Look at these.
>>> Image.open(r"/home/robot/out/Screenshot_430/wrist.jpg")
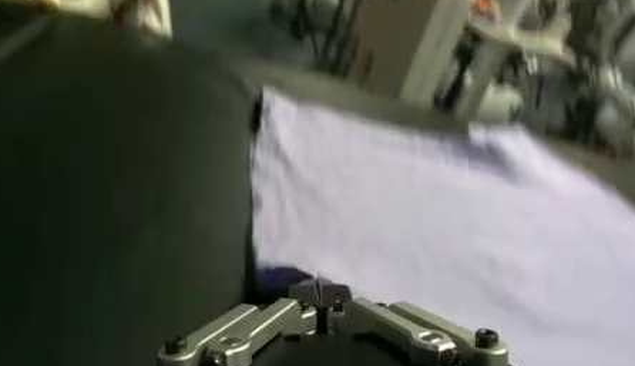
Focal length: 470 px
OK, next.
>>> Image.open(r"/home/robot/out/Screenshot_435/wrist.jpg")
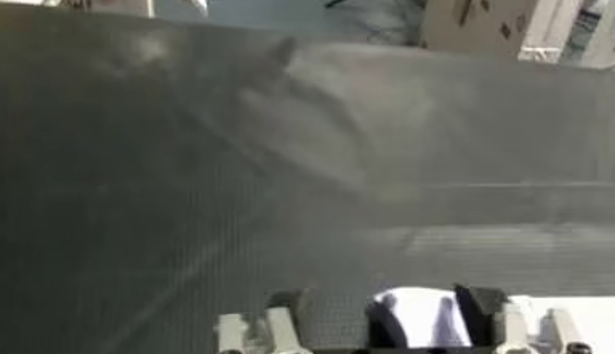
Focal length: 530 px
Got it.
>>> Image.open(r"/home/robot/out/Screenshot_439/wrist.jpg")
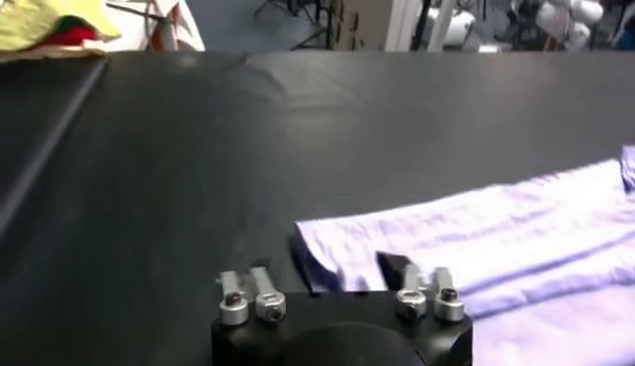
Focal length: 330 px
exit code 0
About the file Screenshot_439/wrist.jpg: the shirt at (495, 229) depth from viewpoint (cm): 29.4
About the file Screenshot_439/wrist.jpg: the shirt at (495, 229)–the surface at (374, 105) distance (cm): 24.2
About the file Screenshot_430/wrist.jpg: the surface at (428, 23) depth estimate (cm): 136.6
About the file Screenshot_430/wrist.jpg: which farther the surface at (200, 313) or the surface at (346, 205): surface at (346, 205)
